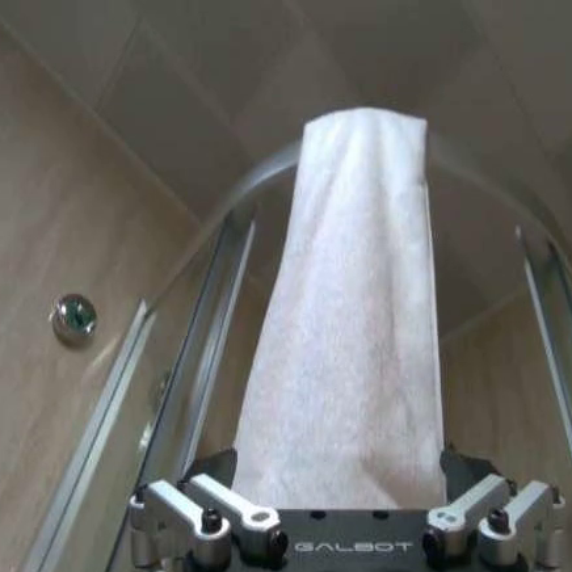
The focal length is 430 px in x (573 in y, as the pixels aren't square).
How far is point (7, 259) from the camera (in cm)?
92.2
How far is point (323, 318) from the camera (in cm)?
43.6
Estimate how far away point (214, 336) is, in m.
0.69
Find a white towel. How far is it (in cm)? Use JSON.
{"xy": [341, 425], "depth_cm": 34.3}
